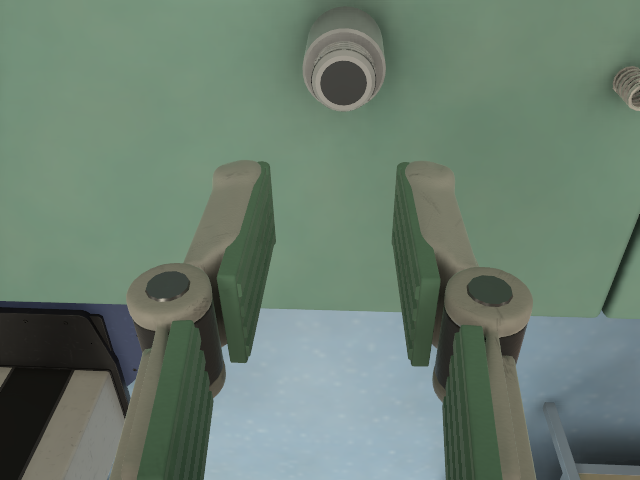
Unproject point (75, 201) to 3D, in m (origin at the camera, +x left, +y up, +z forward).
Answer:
(0.119, 0.019, 0.283)

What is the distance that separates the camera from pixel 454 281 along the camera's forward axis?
4.07 inches

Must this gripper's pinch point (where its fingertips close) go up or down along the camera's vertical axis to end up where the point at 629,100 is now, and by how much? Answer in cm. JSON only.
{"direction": "up", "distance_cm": 5.2}

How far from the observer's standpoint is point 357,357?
4.891 feet

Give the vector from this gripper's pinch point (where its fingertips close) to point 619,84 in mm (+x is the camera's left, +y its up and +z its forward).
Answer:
(-115, 60, 92)

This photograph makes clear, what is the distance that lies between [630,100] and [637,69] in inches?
0.67

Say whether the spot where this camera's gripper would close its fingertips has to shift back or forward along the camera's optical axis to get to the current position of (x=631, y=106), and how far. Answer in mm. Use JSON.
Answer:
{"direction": "forward", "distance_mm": 86}

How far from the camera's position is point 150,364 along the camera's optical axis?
9.1 cm

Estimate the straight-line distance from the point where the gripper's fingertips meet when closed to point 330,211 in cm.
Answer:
14.4

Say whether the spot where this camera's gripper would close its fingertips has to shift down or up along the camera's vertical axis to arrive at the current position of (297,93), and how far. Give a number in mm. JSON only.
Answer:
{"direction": "up", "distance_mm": 61}

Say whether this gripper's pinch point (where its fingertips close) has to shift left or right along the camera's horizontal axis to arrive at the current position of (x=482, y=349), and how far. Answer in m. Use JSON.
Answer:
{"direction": "right", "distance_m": 0.023}

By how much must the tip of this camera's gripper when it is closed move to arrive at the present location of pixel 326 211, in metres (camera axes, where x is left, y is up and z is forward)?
(0.000, 0.013, 0.143)

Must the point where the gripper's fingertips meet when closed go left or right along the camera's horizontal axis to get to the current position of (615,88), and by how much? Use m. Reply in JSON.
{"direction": "right", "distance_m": 0.116}

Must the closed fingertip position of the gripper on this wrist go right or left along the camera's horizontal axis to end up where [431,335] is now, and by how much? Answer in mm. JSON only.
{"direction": "right", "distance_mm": 19}

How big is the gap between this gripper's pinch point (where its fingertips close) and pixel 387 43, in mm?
123

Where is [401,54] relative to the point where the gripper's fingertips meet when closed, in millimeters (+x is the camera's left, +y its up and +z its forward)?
(-30, 73, 96)

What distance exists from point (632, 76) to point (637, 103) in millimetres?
11

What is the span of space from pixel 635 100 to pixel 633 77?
11mm

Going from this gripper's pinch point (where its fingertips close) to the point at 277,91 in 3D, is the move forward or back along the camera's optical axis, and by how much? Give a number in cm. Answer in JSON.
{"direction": "forward", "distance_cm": 10.7}

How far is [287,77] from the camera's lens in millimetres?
240
